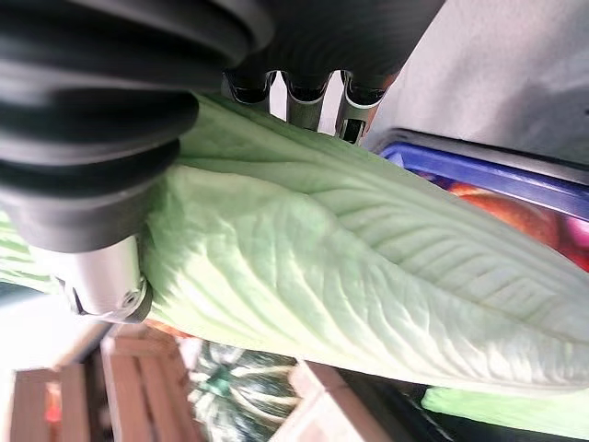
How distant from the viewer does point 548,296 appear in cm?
9.7

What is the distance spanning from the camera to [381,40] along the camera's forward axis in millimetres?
75

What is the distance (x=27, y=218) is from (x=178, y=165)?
3.9cm

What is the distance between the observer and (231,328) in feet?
0.343

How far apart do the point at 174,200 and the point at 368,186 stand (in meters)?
0.063

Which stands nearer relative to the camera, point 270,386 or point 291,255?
point 291,255

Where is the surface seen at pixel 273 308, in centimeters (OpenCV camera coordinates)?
(-0.2, 2.5, 9.7)

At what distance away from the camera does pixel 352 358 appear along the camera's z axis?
0.104m

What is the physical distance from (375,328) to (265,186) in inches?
2.32

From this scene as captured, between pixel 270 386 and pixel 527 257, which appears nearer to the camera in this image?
pixel 527 257

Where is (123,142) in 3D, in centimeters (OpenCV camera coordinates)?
(-2.8, -1.7, 5.2)

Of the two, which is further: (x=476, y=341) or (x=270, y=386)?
(x=270, y=386)

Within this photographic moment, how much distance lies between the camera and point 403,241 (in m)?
0.099

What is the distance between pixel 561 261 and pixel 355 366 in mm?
86

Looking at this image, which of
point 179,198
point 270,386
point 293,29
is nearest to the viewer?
point 293,29

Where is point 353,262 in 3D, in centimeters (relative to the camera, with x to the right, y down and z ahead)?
(2.4, 0.9, 9.3)

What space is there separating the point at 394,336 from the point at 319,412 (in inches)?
12.67

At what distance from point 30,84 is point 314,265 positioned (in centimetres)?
7.5

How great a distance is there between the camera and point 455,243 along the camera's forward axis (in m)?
0.101

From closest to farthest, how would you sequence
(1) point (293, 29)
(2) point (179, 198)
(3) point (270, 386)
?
1. (1) point (293, 29)
2. (2) point (179, 198)
3. (3) point (270, 386)

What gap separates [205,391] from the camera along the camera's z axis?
47.4cm

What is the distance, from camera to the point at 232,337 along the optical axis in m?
0.109

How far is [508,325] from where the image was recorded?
0.314 feet
